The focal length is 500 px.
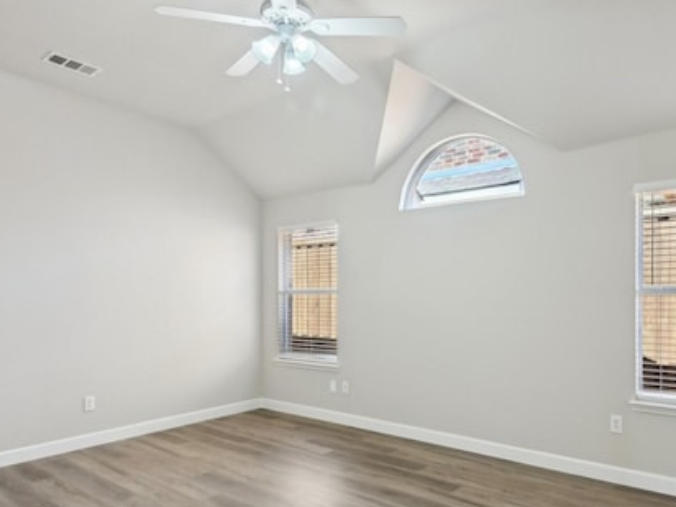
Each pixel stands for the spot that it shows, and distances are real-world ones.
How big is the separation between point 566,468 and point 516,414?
519 millimetres

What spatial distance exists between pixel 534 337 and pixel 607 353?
534 mm

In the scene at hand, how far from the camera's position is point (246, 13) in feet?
10.5

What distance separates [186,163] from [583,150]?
3.75 metres

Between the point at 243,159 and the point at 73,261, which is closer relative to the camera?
the point at 73,261

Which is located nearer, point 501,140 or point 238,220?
point 501,140

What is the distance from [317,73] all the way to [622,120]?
2222mm

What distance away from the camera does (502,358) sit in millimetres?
3907

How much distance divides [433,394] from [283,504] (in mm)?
1740

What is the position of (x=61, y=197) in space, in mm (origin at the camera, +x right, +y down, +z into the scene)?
(-2302, -453, 4458)

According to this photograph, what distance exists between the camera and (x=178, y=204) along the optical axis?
527 centimetres

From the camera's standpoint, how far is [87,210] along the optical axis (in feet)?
15.1

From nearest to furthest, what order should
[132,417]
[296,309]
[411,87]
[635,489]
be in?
[635,489], [411,87], [132,417], [296,309]

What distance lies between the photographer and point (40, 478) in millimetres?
3682

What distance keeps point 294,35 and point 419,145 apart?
201cm

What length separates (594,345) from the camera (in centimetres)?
345

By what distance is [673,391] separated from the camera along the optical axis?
10.5ft

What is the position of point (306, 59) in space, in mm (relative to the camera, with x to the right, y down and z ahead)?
(-168, -1079, 2942)

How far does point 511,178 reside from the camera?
4044 mm

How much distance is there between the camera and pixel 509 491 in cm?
319

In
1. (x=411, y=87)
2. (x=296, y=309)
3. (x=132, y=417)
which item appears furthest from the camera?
(x=296, y=309)

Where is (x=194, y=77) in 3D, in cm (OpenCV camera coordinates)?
(-111, -136, 417)

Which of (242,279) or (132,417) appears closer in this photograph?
(132,417)
